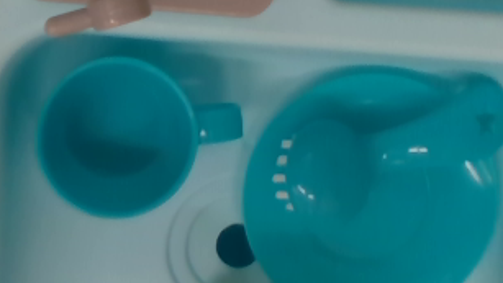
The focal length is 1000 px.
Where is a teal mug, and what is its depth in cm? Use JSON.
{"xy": [120, 133], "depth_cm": 39.8}
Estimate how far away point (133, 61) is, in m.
0.356
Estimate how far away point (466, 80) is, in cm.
38.9
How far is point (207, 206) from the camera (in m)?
0.405
